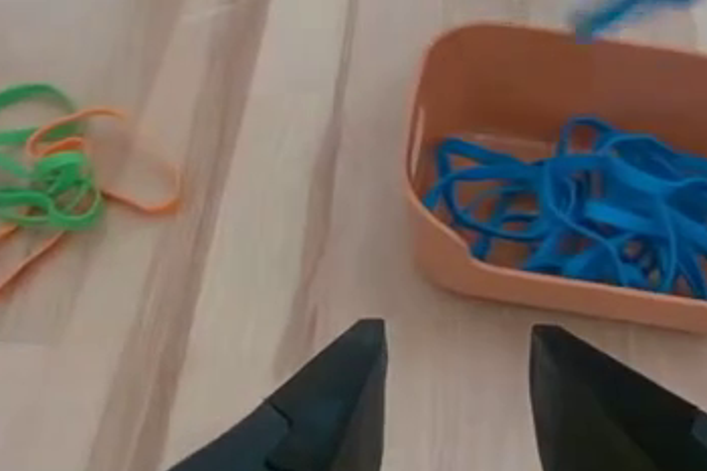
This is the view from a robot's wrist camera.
(1) Advance the TCP 120 mm along its approach direction: would it remain short of the orange basket at (512, 77)?
Solution: yes
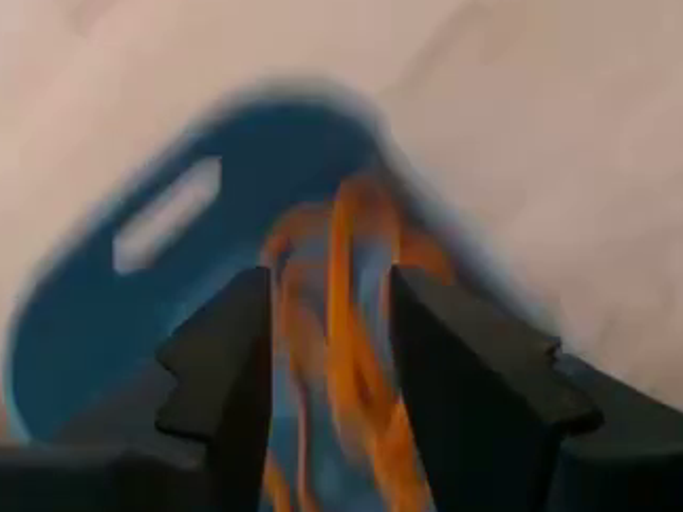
(2) Advance the TCP 100 mm along its approach direction: would it remain short of the blue basket at (290, 142)?
Solution: no
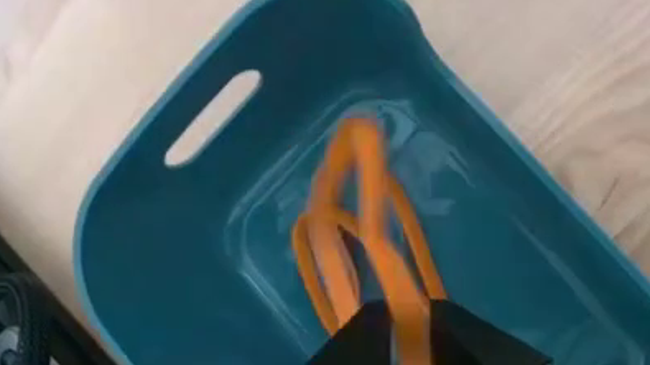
(3) Advance the TCP 20 mm along its approach direction: would it remain short of the blue basket at (191, 288)?
Solution: yes
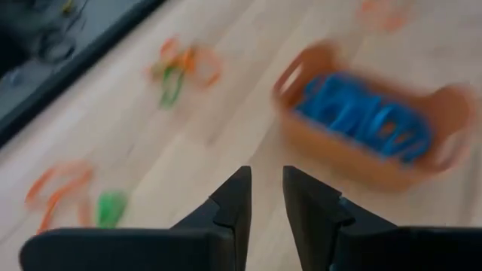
(4) Advance the TCP 270 mm along its approach direction: would it remain short of the orange basket at (447, 106)?
Solution: no
